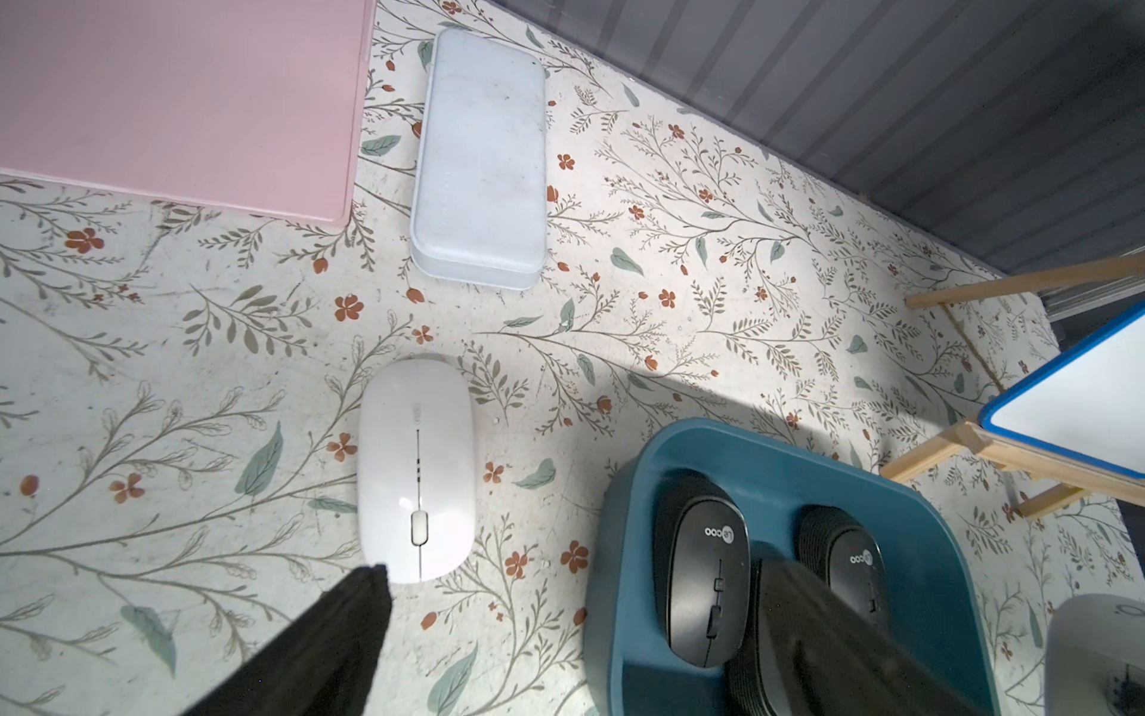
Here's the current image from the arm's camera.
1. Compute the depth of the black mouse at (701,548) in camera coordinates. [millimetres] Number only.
238
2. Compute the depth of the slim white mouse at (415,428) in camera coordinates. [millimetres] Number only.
206
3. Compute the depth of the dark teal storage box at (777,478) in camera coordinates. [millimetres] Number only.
275
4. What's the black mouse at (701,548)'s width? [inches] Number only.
2.3
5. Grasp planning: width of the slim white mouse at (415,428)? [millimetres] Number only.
57
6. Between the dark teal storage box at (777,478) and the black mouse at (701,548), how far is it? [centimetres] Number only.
7.9
